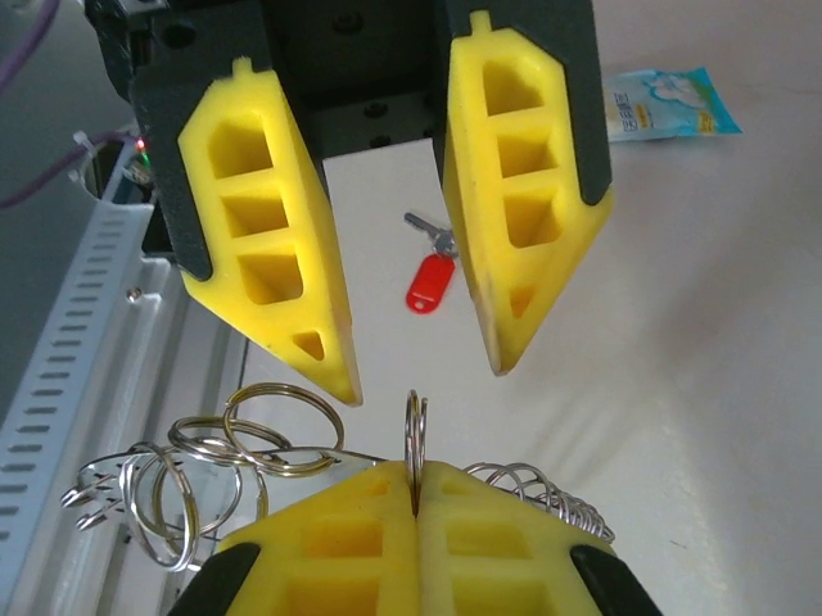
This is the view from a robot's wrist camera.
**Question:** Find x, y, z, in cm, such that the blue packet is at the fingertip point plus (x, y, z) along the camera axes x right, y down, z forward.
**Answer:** (19.1, -19.7, 30.6)

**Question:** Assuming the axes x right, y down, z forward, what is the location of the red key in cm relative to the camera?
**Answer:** (1.5, -1.9, 32.7)

